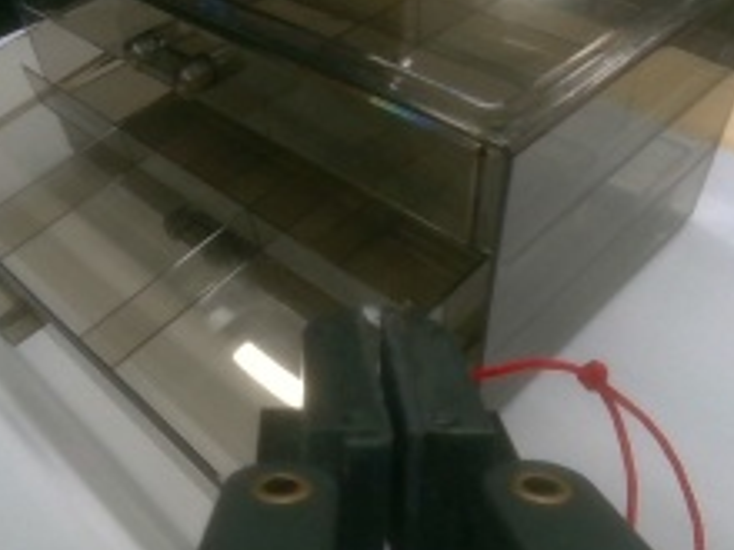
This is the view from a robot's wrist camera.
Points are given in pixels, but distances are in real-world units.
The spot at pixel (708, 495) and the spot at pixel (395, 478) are 6.5 inches apart.
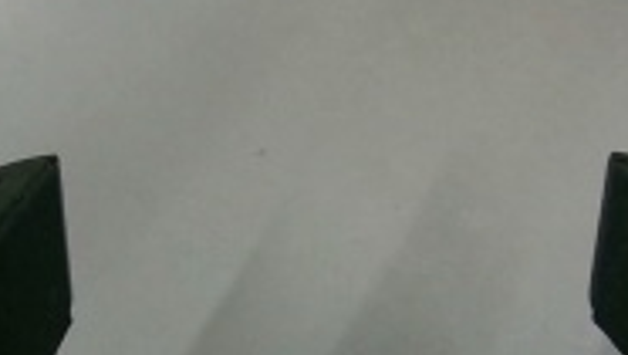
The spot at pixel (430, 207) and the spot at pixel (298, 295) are 1.3 inches apart.
